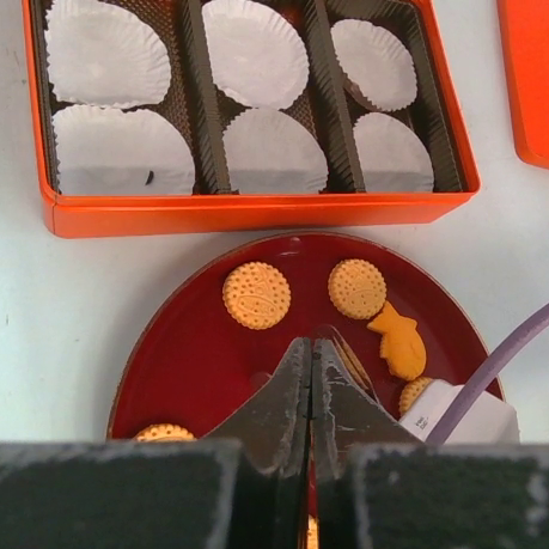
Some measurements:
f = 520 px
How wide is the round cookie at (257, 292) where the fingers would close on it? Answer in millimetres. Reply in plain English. The round cookie at (257, 292) has a width of 47 mm.
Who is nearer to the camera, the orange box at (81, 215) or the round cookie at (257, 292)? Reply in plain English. Checking the orange box at (81, 215) against the round cookie at (257, 292), the one with less depth is the orange box.
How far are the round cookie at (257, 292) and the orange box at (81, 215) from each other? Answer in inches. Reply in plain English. The distance of the round cookie at (257, 292) from the orange box at (81, 215) is about 4.8 in.
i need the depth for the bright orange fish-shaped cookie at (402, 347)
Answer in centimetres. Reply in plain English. Relative to the camera, the bright orange fish-shaped cookie at (402, 347) sits at a depth of 39.5 cm.
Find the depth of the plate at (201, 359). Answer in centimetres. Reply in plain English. Measured from the camera, the plate at (201, 359) is 34.2 cm away.
